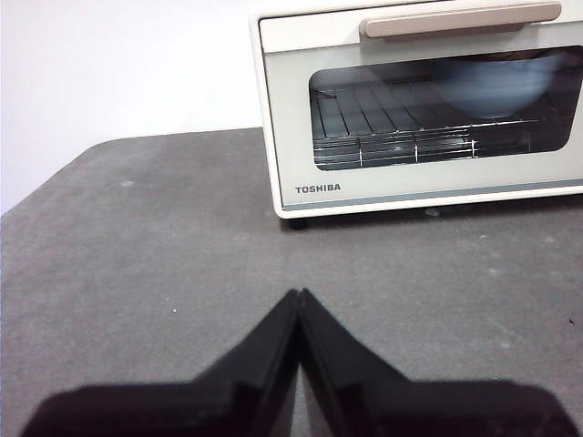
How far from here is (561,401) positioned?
236mm

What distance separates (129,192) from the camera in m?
0.550

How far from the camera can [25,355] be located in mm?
308

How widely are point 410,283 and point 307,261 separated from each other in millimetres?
93

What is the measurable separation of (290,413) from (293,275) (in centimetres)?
25.2

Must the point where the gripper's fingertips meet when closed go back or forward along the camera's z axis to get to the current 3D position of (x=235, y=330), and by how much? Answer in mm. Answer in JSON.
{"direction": "forward", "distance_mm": 186}

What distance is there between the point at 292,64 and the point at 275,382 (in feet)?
0.940

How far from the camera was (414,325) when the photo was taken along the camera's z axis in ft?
0.975

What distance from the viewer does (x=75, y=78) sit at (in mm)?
705

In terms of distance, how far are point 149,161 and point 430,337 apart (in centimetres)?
51.3

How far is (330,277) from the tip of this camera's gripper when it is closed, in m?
0.232

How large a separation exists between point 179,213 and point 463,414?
0.461 meters

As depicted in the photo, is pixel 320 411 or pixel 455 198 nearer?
pixel 320 411

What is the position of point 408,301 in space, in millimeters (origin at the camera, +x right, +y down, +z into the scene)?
(85, 64, 318)

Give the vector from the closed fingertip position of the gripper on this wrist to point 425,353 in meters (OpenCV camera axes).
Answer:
(0.083, 0.060, 0.152)

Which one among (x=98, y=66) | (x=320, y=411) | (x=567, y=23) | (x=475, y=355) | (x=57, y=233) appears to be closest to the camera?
(x=320, y=411)

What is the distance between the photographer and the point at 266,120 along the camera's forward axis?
0.345 metres

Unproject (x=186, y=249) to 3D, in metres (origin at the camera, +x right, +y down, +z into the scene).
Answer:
(-0.112, 0.031, 0.413)

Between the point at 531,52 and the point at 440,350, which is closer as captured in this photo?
the point at 440,350

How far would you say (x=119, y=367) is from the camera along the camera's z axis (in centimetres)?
28.9

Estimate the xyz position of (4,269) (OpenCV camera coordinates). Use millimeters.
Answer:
(-294, 51, 414)

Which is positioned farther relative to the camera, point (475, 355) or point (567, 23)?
point (567, 23)

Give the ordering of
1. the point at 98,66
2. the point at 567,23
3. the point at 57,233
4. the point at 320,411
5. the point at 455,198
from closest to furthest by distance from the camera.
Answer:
the point at 320,411, the point at 567,23, the point at 455,198, the point at 57,233, the point at 98,66

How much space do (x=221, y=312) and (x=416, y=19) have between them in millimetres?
262

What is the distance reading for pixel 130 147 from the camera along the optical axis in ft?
2.350

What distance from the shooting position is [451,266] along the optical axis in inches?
13.84

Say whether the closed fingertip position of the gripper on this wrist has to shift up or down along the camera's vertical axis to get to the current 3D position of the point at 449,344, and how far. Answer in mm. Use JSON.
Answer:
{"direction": "down", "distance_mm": 55}
